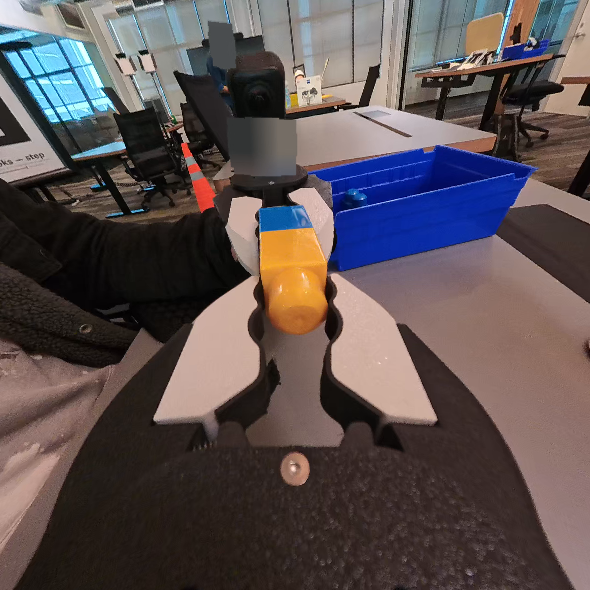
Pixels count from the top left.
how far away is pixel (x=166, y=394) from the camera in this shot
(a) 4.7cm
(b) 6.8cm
(b) 6.8cm
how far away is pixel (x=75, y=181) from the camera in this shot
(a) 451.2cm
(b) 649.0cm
(a) 451.2cm
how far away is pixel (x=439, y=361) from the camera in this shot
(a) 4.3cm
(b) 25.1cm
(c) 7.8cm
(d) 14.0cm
(c) 7.8cm
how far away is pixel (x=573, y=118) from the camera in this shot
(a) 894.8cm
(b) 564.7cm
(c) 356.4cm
(c) 356.4cm
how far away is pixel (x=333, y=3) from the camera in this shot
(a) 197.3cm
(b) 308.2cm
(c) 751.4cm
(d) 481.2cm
(d) 481.2cm
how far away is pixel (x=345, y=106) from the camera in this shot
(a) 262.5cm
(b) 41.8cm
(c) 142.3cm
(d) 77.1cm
(a) 262.5cm
